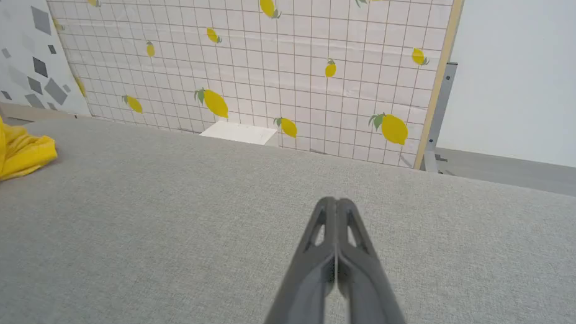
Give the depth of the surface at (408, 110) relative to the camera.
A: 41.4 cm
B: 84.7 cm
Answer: B: 84.7 cm
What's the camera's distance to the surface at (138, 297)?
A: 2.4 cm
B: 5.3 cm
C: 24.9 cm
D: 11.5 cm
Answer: C: 24.9 cm
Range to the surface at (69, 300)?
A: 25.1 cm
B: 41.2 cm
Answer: A: 25.1 cm
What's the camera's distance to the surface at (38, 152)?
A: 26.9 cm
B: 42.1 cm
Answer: B: 42.1 cm
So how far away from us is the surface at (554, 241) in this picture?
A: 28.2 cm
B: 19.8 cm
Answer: A: 28.2 cm
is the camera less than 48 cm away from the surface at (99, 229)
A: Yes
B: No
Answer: A: Yes
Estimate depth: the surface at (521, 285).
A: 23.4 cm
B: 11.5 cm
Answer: A: 23.4 cm
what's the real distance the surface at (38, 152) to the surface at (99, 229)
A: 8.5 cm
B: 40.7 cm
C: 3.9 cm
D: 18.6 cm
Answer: D: 18.6 cm
